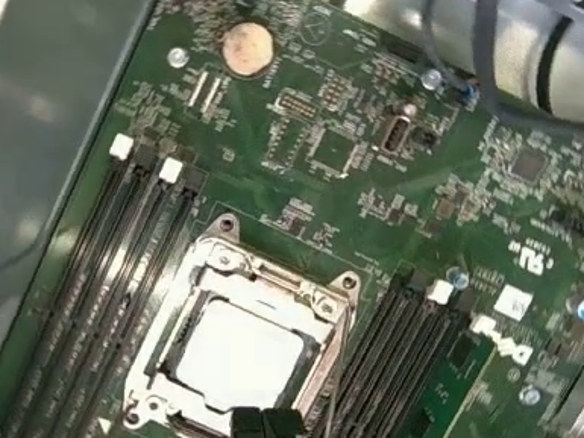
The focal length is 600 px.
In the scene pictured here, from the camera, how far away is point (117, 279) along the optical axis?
0.800ft

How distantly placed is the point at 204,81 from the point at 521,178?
0.14 meters

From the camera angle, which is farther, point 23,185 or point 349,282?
point 349,282

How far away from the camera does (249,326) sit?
0.811 feet

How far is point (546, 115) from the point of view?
0.25m

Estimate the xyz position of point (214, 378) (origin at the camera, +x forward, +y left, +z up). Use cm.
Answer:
(25.0, 3.2, -6.6)

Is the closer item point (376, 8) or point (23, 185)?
point (23, 185)

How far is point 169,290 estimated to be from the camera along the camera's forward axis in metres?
0.25

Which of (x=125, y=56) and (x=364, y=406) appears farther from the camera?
(x=364, y=406)

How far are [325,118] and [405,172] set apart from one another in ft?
0.13

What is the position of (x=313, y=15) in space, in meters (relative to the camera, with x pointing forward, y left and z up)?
(0.238, -0.008, 0.081)

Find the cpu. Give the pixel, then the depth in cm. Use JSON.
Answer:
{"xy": [231, 355], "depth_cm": 24.8}

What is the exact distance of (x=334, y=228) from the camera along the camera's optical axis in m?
0.25

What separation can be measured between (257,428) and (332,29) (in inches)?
6.33

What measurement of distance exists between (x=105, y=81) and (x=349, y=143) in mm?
100

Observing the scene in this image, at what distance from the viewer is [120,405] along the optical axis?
0.840 ft

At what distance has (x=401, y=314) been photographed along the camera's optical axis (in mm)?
258

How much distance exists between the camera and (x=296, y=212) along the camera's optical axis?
250mm
